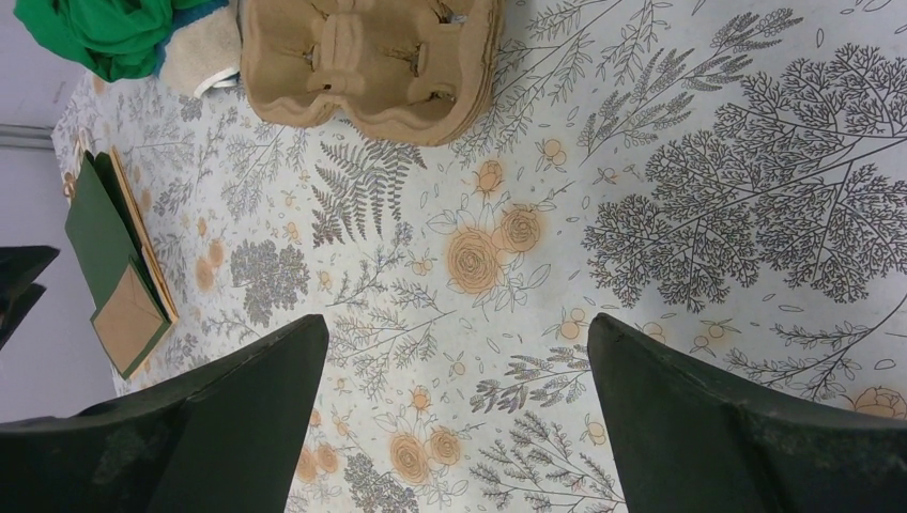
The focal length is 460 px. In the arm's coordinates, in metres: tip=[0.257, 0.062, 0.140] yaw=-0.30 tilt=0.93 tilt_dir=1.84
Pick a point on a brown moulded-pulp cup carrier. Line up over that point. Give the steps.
Brown moulded-pulp cup carrier: pixel (385, 59)
Spot straight below the gripper: (601, 268)
Error right in the picture ≈ -0.126 m
Error up in the picture ≈ 0.125 m
Picture right, in the arm's axes = (cos(yaw), sin(yaw)) = (cos(-0.30), sin(-0.30)) = (0.955, -0.296)
Picture up, in the arm's axes = (-sin(yaw), cos(yaw)) = (0.296, 0.955)
Move = error right × picture right + error up × picture up = -0.126 × (0.955, -0.296) + 0.125 × (0.296, 0.955) = (-0.083, 0.157) m
Target = tip + move = (0.257, 0.062) + (-0.083, 0.157) = (0.174, 0.219) m
Distance to move = √((-0.083)² + 0.157²) = 0.178 m
Lined up before moving (within 0.02 m)? 0.178 ≥ 0.02, so no
